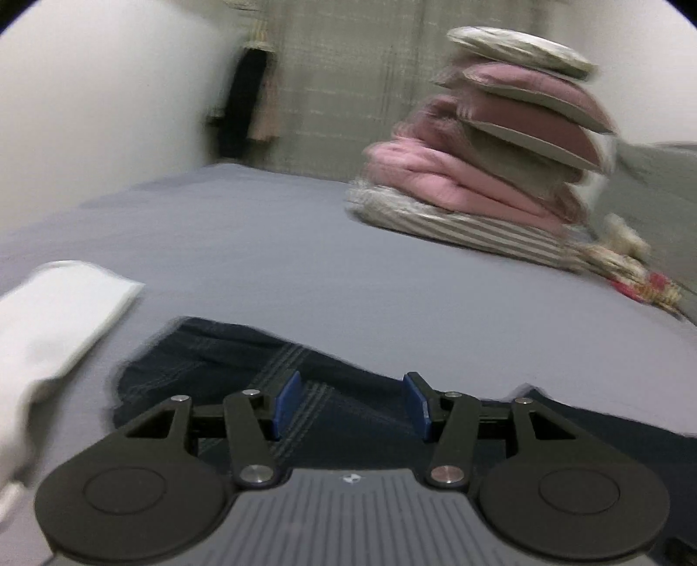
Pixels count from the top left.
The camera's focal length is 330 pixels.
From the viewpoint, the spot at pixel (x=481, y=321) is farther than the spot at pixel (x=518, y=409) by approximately 32 centimetres.
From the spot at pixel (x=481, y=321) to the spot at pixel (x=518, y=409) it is 34 centimetres.
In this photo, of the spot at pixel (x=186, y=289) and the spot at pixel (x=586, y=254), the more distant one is the spot at pixel (x=586, y=254).
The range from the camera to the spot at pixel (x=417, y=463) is 18 centimetres.
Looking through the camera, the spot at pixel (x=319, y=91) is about 209 centimetres away.
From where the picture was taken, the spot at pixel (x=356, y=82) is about 203 centimetres away.
